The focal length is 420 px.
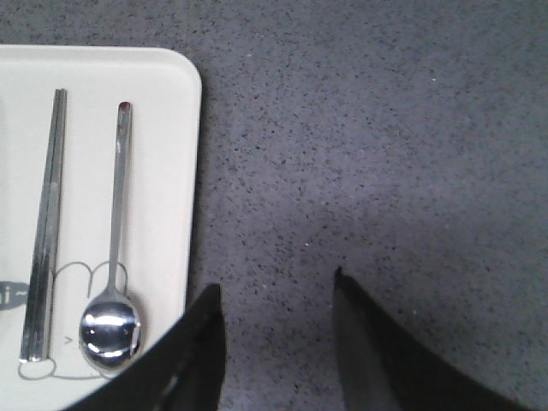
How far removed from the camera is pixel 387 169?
0.996 feet

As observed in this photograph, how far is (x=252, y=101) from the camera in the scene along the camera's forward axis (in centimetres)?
31.9

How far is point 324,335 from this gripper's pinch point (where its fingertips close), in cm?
16.0

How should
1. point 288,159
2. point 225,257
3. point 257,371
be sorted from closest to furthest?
1. point 257,371
2. point 225,257
3. point 288,159

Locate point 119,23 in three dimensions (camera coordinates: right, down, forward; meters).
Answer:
(-0.120, -0.136, 0.335)

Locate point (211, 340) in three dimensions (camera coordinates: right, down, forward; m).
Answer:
(-0.013, 0.031, 0.090)

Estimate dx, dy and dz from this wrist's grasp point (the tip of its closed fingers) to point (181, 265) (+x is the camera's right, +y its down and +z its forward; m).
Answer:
(-0.060, 0.012, 0.151)

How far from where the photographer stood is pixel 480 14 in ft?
1.15

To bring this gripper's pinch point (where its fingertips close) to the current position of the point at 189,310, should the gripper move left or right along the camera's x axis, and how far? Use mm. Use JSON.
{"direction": "left", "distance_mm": 22}

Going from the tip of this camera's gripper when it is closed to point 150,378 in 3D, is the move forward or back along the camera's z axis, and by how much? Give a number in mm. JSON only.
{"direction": "back", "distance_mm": 46}

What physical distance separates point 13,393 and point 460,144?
1.095 feet

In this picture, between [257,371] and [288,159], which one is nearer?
[257,371]

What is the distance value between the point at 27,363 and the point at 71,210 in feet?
0.32

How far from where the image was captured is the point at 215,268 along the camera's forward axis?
0.28 m

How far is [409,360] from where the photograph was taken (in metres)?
0.07

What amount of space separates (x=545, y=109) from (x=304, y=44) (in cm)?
19.1

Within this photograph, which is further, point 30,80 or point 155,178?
point 30,80

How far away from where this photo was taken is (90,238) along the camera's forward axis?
0.917 ft

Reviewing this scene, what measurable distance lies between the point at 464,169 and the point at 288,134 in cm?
12.9

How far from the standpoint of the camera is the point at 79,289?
0.27 m

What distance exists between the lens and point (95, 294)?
26.9cm

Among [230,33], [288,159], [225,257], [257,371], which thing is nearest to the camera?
[257,371]

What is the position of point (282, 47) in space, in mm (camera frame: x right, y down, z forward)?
(9, -117, 336)

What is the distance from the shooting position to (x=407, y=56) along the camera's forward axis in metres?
0.34

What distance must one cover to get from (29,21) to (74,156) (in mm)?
125

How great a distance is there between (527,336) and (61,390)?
0.938 feet
